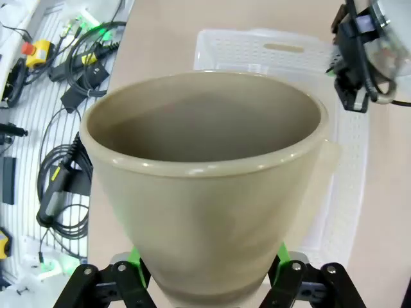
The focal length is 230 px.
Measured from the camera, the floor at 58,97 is 540 millimetres away.
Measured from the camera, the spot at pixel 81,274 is 85 millimetres away.
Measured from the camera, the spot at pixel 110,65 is 519 millimetres away.
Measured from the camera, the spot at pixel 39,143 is 538 millimetres away.
